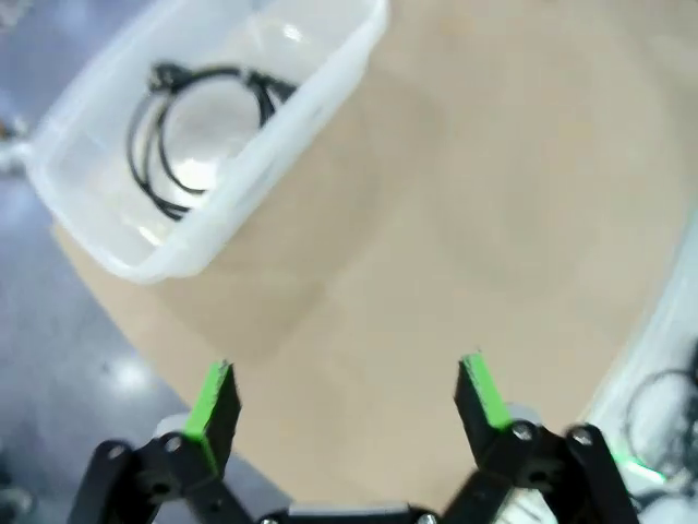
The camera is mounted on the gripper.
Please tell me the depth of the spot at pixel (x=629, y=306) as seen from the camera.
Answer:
36.0cm
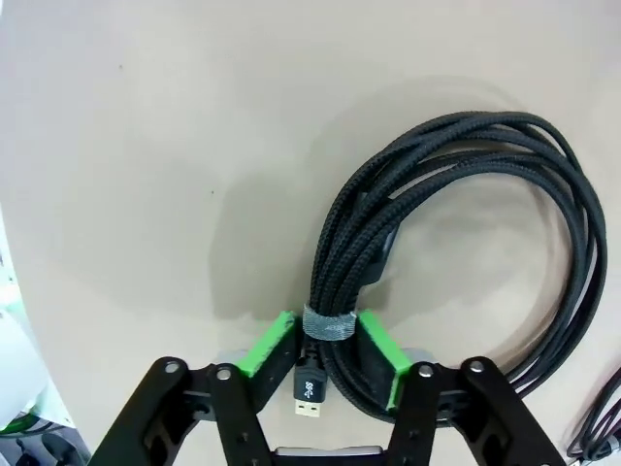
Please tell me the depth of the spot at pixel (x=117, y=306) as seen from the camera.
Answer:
14.7cm
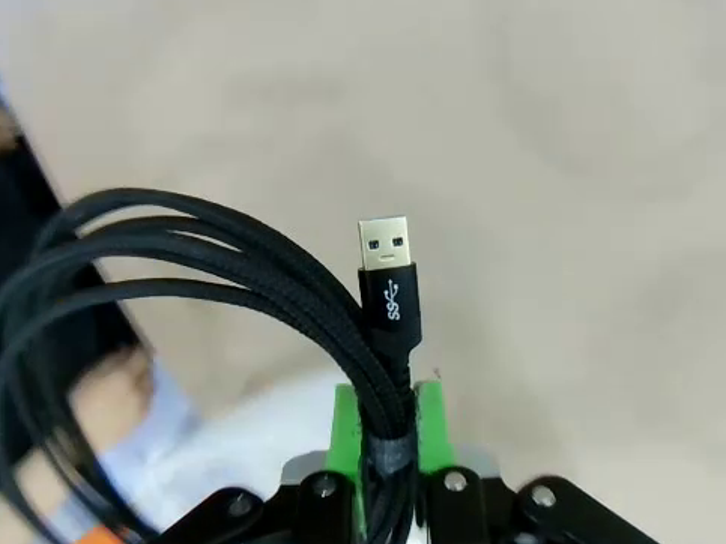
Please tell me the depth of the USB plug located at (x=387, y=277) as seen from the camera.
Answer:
13.3cm
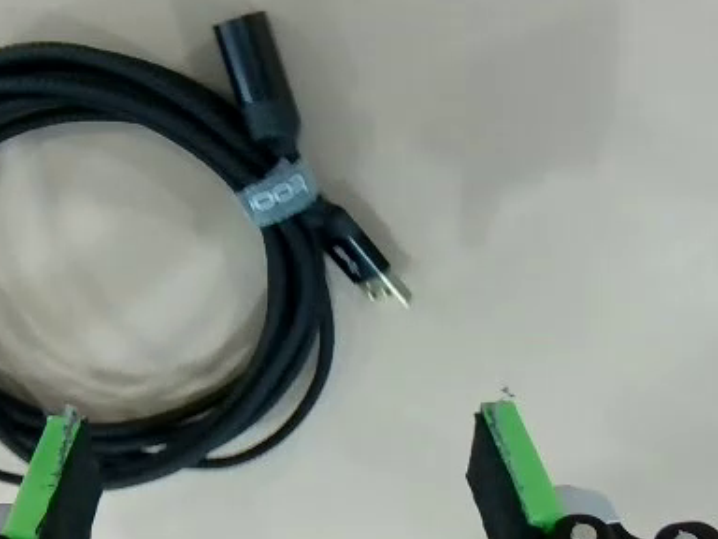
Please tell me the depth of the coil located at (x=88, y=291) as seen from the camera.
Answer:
18.5cm
